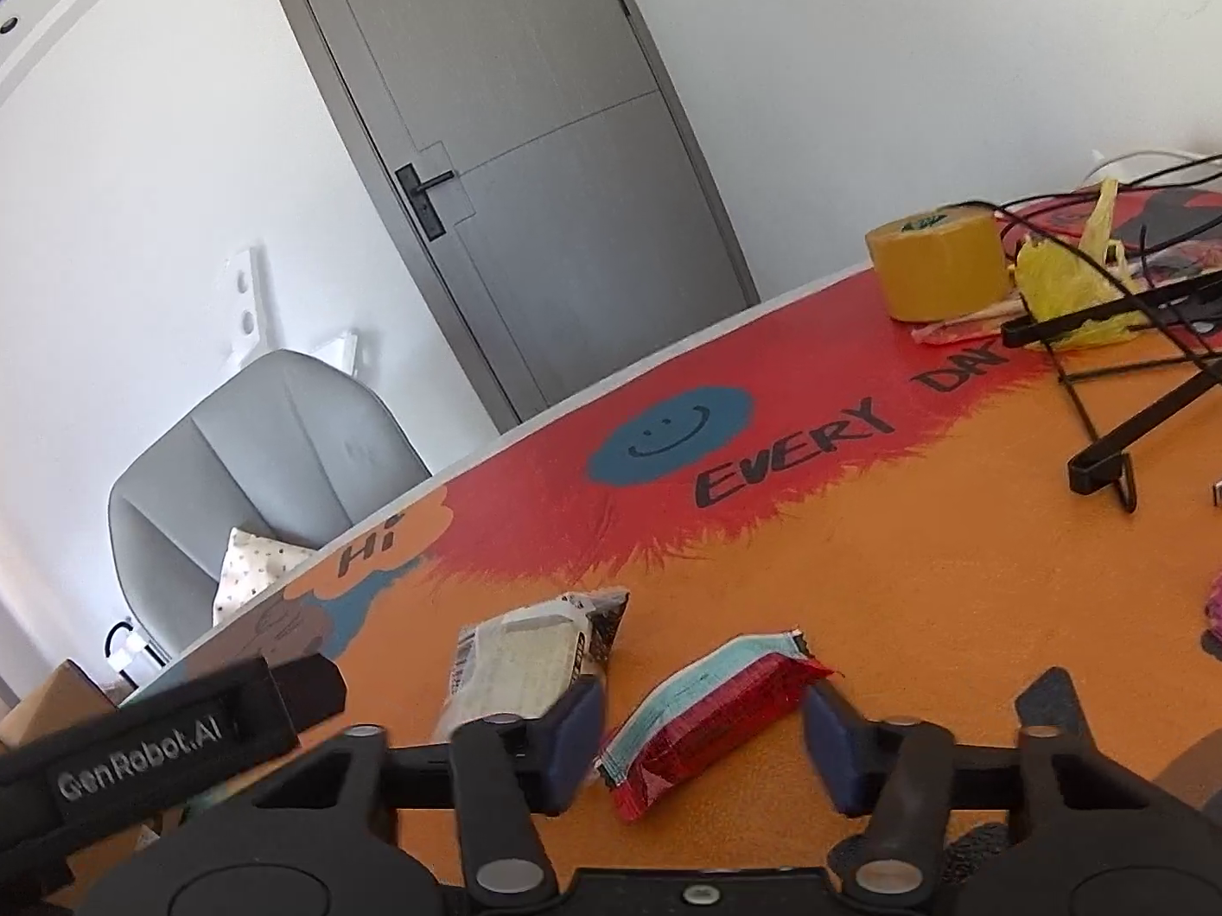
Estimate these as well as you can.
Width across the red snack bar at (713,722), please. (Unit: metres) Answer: Roughly 0.026m
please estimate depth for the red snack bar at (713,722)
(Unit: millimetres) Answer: Roughly 163mm
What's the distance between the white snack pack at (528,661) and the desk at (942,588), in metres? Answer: Roughly 0.127m
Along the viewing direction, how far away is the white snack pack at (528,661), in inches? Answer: Roughly 7.4in
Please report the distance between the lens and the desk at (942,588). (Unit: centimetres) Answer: Roughly 18.6cm
